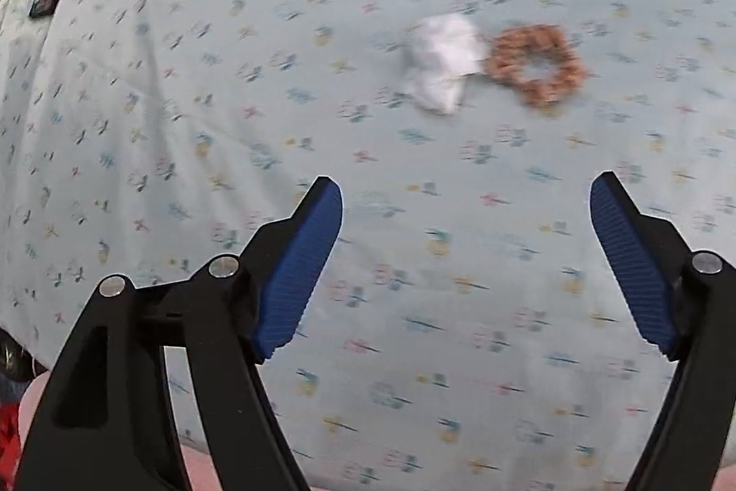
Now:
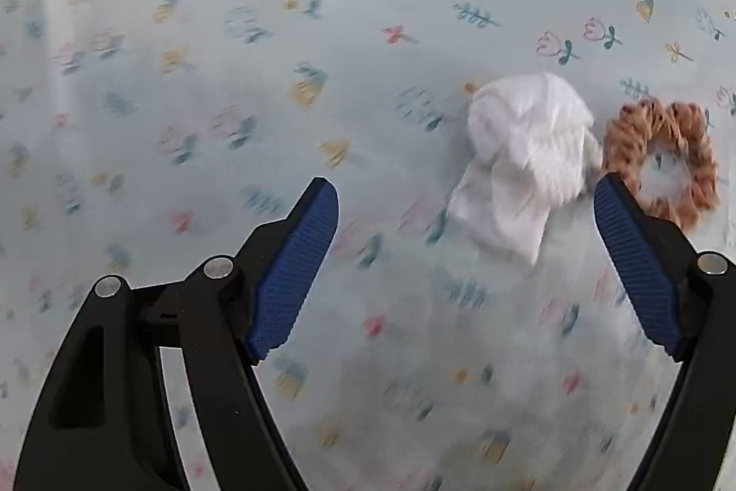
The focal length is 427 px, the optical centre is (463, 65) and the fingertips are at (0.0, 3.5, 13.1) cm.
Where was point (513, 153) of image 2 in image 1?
[428, 48]
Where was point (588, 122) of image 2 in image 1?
[474, 30]
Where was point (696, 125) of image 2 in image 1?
[559, 36]
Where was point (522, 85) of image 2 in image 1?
[434, 17]
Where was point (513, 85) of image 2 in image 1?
[429, 18]
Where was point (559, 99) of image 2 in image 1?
[453, 20]
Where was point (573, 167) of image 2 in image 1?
[465, 52]
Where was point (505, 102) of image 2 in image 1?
[424, 26]
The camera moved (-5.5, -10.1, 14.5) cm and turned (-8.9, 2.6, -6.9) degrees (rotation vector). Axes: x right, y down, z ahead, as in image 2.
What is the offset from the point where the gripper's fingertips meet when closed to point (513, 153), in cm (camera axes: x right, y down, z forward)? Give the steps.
Match in image 1: (428, 48)
Lens distortion: small
With the camera's turn undone = (428, 48) rotated by (8.9, -2.6, 6.9) degrees = (414, -25)
Parallax in y = -25 - 153 = -178 px
Pixels from centre = -25 - 65 = -90 px
Depth = (focal length · move down - pixels from centre · move ahead) / parallax = (427 · (-10.1) - (-90) · 14.5) / (-178) = (-4312.7 - (-1305)) / (-178) = -3007.7 / (-178) = 16.9 cm
Right of the camera = (x - centre x) · depth / focal length = (513 - 463) · 16.9 / 427 = 2.0 cm
Down from the camera = (y - centre y) · depth / focal length = (153 - 65) · 16.9 / 427 = 3.5 cm
From the fingertips = (right, down, depth) - fingertips = (2.0, 3.5, 16.9) - (0.0, 3.5, 13.1) = (2.0, 0.0, 3.8) cm
Would the fingertips close on that exact spot? no
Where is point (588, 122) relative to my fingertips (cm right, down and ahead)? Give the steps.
Match in image 1: (474, 30)
Lens distortion: small
With the camera's turn undone = (474, 30) rotated by (8.9, -2.6, 6.9) degrees = (463, -38)
Parallax in y = -38 - 122 = -160 px
Pixels from centre = -38 - 65 = -103 px
Depth = (focal length · move down - pixels from centre · move ahead) / parallax = (427 · (-10.1) - (-103) · 14.5) / (-160) = (-4312.7 - (-1493.5)) / (-160) = -2819.2 / (-160) = 17.6 cm
Right of the camera ≈ 5.4 cm
Down from the camera ≈ 2.4 cm
From the fingertips = (right, down, depth) - fingertips = (5.4, 2.4, 17.6) - (0.0, 3.5, 13.1) = (5.4, -1.1, 4.5) cm
Would the fingertips close on that exact spot? no
